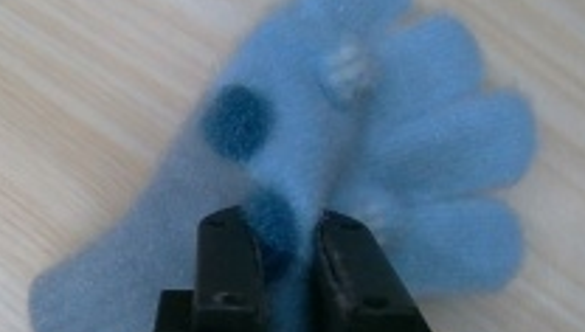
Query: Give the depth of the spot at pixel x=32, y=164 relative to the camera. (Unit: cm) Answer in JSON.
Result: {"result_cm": 14.3}
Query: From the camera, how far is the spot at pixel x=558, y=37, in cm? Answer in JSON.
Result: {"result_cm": 16.3}
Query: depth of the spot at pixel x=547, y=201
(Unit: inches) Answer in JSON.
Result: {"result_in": 6.1}
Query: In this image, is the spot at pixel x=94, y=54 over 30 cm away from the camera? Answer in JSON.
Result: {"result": false}
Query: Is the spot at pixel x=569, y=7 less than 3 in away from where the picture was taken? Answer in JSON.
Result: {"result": false}
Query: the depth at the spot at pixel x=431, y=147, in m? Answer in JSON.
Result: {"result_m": 0.105}
